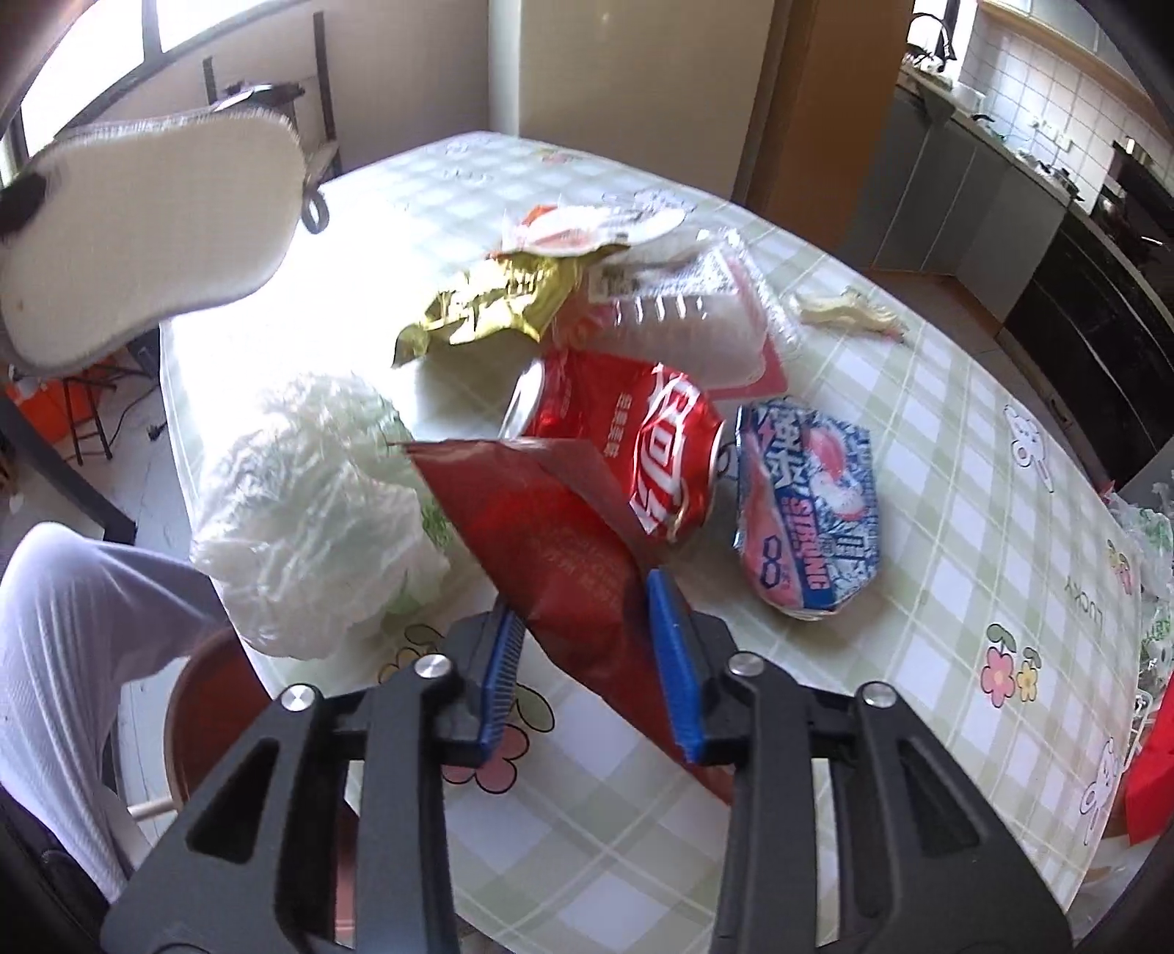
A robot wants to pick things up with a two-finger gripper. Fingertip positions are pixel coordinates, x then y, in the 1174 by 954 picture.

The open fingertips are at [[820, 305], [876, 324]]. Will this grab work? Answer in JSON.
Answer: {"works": false, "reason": "too_narrow"}

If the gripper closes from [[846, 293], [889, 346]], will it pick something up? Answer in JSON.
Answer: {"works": true}

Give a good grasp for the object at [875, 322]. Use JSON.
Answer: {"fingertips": [[833, 294], [866, 338]]}

